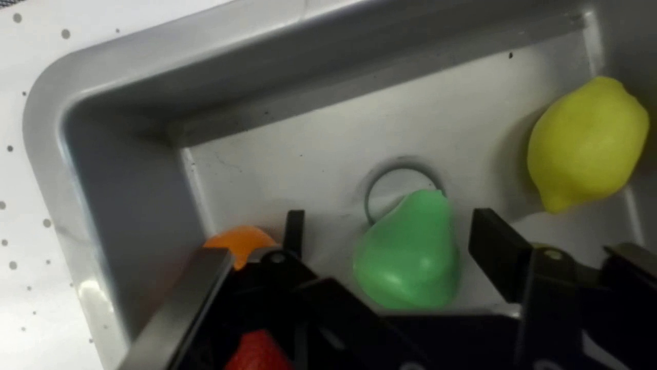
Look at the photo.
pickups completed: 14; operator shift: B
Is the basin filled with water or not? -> The basin isn't filled with water.
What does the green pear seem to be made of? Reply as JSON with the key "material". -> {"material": "plastic"}
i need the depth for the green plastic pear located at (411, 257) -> Roughly 13.7 centimeters.
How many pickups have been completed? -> 14 pickups have been completed.
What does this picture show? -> A robot gripper is positioned over a grey basin that holds a green pear, a yellow lemon, and orange and red objects partly hidden by the gripper.
